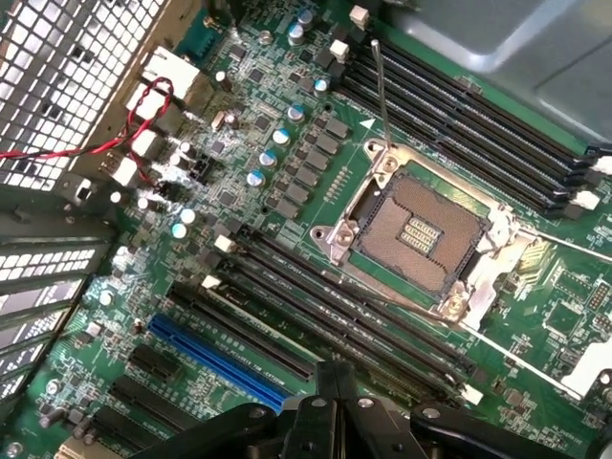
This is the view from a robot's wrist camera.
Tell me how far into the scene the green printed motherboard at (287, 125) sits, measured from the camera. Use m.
The estimated depth of the green printed motherboard at (287, 125) from the camera is 0.209 m.

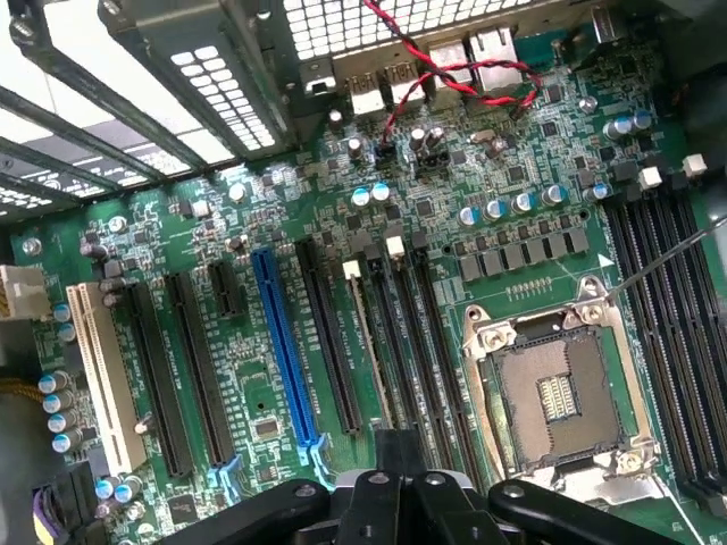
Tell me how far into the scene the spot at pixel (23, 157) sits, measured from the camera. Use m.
The estimated depth of the spot at pixel (23, 157) from the camera is 0.151 m.

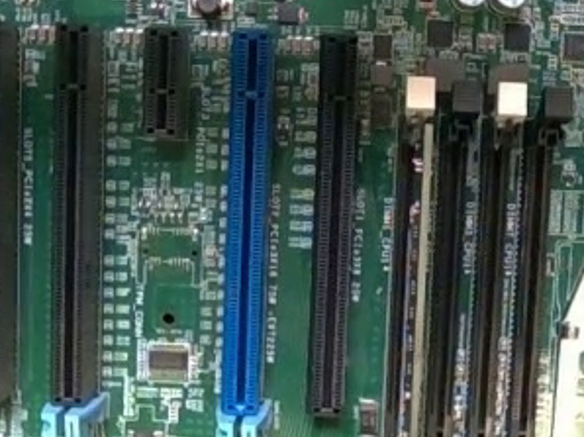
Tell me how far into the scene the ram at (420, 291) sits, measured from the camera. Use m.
The estimated depth of the ram at (420, 291) from the camera is 0.185 m.

